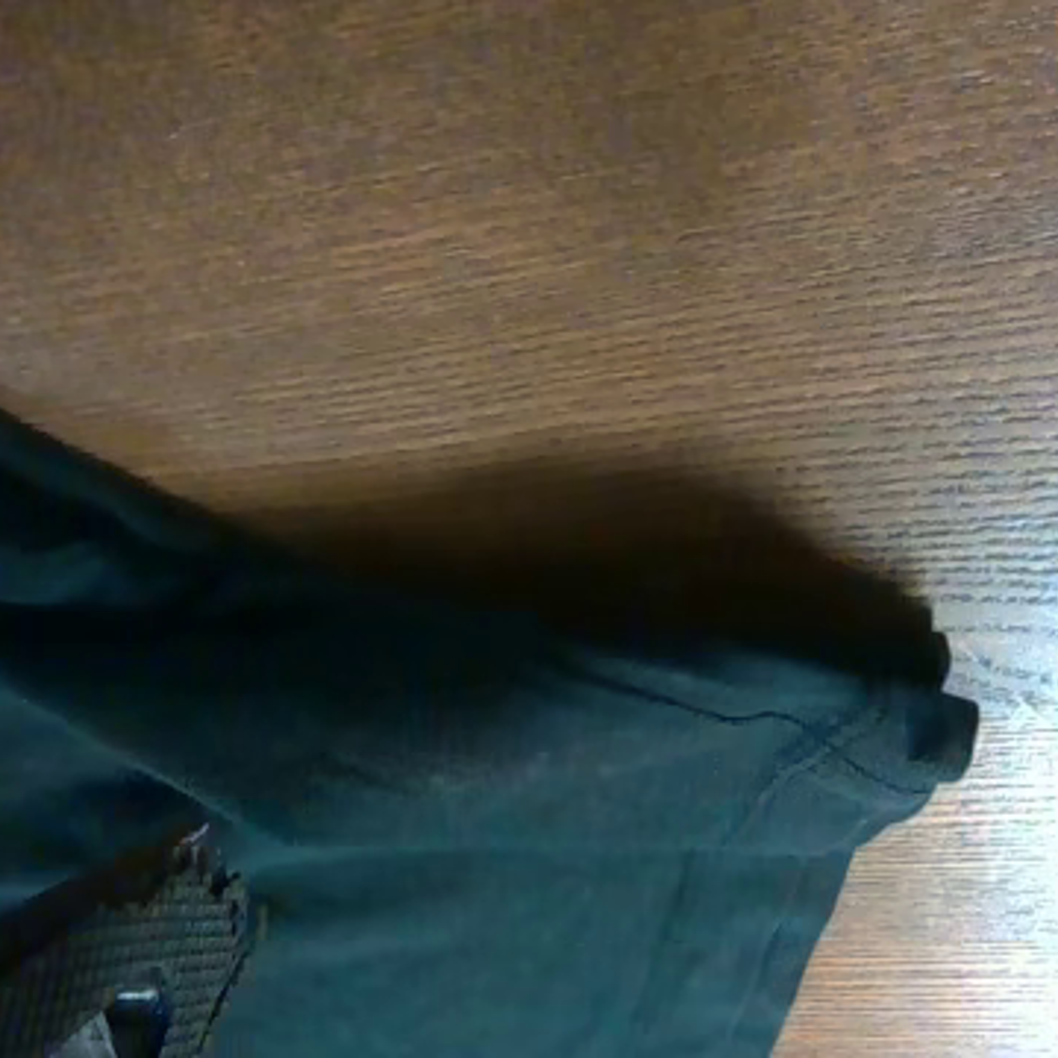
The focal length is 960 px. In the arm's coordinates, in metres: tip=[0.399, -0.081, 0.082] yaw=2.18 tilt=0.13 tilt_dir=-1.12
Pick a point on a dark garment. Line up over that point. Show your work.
Dark garment: at (545, 818)
Where the gripper would land: (734, 521)
Error right in the picture: about -0.037 m
Error up in the picture: about -0.065 m
Picture right, in the arm's axes = (cos(yaw), sin(yaw)) = (cos(2.18), sin(2.18)) = (-0.572, 0.820)
Picture up, in the arm's axes = (-sin(yaw), cos(yaw)) = (-0.820, -0.572)
Move = error right * picture right + error up * picture up = -0.037 * (-0.572, 0.820) + (-0.065) * (-0.820, -0.572) = (0.074, 0.007) m
Target = tip + move = (0.399, -0.081) + (0.074, 0.007) = (0.473, -0.074) m
Length of the move = sqrt(0.074^2 + 0.007^2) = 0.074 m
Already lined up (within 0.02 m)? 0.074 >= 0.02, so no
